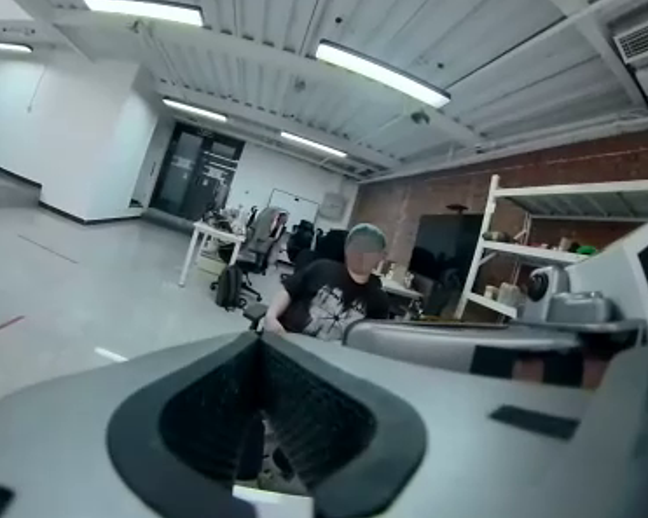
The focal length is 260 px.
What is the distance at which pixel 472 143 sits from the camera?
120.23 inches

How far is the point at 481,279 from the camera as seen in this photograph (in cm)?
224.4

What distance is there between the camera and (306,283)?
4.545ft

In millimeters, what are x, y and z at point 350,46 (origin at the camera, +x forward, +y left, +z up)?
(2010, -354, 1959)

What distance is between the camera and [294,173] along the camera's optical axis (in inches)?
179.15

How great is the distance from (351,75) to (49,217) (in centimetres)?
460.9

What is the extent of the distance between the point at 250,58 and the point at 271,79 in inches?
29.70

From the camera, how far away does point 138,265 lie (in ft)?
8.72

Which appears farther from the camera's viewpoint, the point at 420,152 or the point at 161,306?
the point at 420,152

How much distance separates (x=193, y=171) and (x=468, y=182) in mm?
4333

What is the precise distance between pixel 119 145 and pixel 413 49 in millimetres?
4319

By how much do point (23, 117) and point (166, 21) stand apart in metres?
3.26

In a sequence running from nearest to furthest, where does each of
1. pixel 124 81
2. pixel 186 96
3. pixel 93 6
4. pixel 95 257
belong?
pixel 93 6 → pixel 95 257 → pixel 124 81 → pixel 186 96

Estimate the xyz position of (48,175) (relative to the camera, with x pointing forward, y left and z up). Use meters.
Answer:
(2.525, 4.261, 1.141)

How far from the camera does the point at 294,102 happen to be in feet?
11.49

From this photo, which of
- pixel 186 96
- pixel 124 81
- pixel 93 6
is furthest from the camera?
pixel 186 96

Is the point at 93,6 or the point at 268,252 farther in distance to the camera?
the point at 268,252

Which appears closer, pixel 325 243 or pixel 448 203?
pixel 325 243

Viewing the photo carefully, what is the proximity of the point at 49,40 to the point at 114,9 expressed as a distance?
301.5cm

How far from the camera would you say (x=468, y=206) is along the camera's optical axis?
10.238 feet

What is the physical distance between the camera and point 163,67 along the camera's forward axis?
2.81m

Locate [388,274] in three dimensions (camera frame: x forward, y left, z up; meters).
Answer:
(4.094, -0.973, -0.245)

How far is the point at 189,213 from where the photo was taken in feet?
13.91
